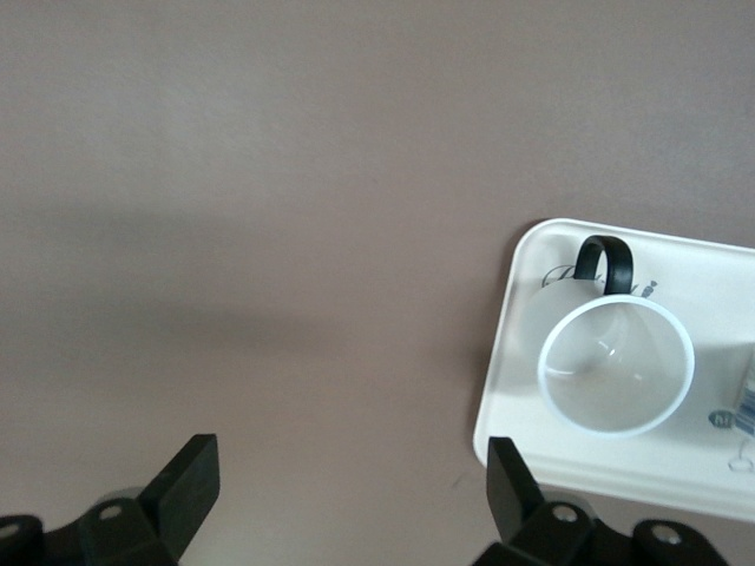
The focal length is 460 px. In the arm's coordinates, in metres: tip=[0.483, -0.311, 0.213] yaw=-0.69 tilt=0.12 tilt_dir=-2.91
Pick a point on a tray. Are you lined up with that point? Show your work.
Tray: at (505, 354)
Where the gripper would land: (387, 315)
Offset right in the picture ≈ 0.095 m
Offset up in the picture ≈ -0.030 m
Picture right, in the arm's axes = (cos(yaw), sin(yaw)) = (cos(-0.69), sin(-0.69)) = (0.771, -0.637)
Picture up, in the arm's axes = (-sin(yaw), cos(yaw)) = (0.637, 0.771)
Move = offset right · picture right + offset up · picture up = 0.095 · (0.771, -0.637) + (-0.030) · (0.637, 0.771) = (0.054, -0.084) m
Goal = tip + move = (0.483, -0.311) + (0.054, -0.084) = (0.537, -0.395) m
Length of the move = √(0.054² + (-0.084)²) = 0.100 m
Lined up (within 0.02 m)? 0.100 ≥ 0.02, so no
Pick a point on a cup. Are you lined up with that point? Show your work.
Cup: at (616, 368)
Where the gripper would land: (387, 315)
Offset right in the picture ≈ 0.180 m
Offset up in the picture ≈ -0.039 m
Picture right, in the arm's axes = (cos(yaw), sin(yaw)) = (cos(-0.69), sin(-0.69)) = (0.771, -0.637)
Picture up, in the arm's axes = (-sin(yaw), cos(yaw)) = (0.637, 0.771)
Move = offset right · picture right + offset up · picture up = 0.180 · (0.771, -0.637) + (-0.039) · (0.637, 0.771) = (0.114, -0.145) m
Goal = tip + move = (0.483, -0.311) + (0.114, -0.145) = (0.597, -0.456) m
Length of the move = √(0.114² + (-0.145)²) = 0.184 m
Lined up (within 0.02 m)? 0.184 ≥ 0.02, so no
